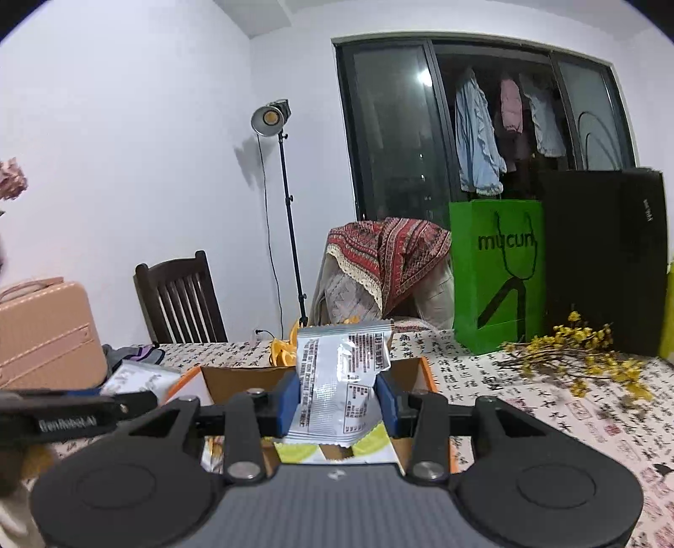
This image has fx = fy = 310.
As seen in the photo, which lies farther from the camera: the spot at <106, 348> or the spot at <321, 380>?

spot at <106, 348>

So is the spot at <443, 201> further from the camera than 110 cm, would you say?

Yes.

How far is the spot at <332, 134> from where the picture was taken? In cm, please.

175.9

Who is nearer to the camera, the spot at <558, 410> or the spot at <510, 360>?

spot at <558, 410>

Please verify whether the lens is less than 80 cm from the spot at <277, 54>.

No.

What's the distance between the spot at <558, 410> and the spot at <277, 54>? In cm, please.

236.9

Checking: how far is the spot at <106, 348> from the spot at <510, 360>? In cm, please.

83.6

